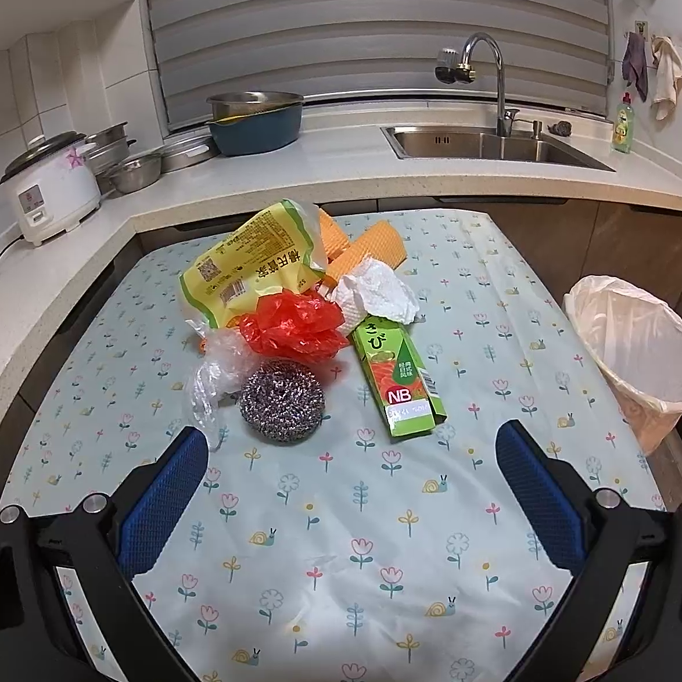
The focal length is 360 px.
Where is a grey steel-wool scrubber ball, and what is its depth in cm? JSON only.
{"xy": [282, 404], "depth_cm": 28.3}
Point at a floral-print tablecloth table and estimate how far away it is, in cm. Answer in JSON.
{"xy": [348, 526], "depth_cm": 23.0}
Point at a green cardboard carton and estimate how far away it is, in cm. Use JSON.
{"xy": [398, 377], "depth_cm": 30.8}
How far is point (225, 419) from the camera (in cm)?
31.6
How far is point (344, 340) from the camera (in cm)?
32.4
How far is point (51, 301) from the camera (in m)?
0.403
